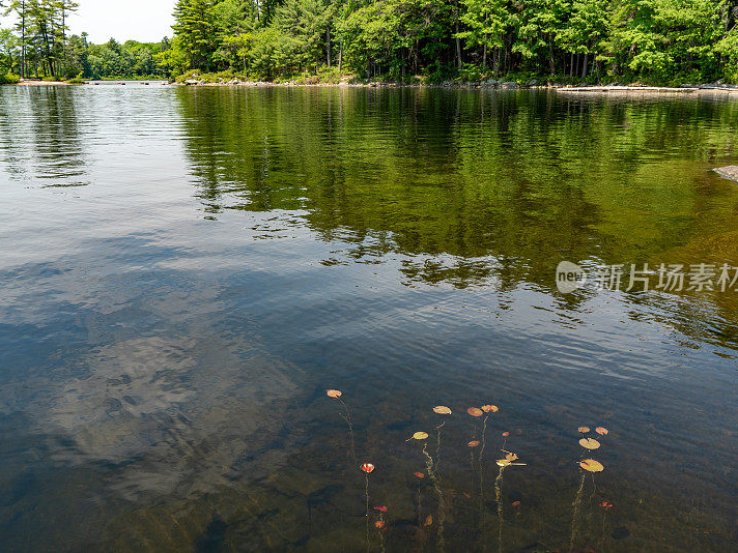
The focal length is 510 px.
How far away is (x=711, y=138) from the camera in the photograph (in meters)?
22.5

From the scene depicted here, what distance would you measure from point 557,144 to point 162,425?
2075cm

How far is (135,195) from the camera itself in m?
12.9

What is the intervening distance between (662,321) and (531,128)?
2295 cm

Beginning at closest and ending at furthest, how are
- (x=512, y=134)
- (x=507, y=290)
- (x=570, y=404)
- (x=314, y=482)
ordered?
(x=314, y=482), (x=570, y=404), (x=507, y=290), (x=512, y=134)

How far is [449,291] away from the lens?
7144 millimetres

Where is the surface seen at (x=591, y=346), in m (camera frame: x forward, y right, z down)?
(5.65, 2.46, 0.77)

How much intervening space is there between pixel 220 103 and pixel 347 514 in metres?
52.3

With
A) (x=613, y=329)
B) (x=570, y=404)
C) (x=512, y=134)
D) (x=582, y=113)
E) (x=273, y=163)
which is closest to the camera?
(x=570, y=404)

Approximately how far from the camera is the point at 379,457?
12.9ft

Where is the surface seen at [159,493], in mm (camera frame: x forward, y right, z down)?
(3620, -1482, 1533)

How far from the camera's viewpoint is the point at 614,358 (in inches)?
212

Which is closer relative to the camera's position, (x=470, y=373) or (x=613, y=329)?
(x=470, y=373)

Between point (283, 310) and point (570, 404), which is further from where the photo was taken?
point (283, 310)

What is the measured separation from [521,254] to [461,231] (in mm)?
1513

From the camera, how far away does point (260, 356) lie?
17.8 ft

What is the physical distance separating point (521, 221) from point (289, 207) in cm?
512

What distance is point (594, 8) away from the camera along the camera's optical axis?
219ft

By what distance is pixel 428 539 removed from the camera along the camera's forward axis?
3221mm

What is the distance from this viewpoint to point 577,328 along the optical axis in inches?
238

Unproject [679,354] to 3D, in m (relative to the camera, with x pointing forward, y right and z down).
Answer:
(5.49, 3.34, 0.84)

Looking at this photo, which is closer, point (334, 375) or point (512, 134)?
point (334, 375)

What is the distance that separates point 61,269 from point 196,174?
8.27 m
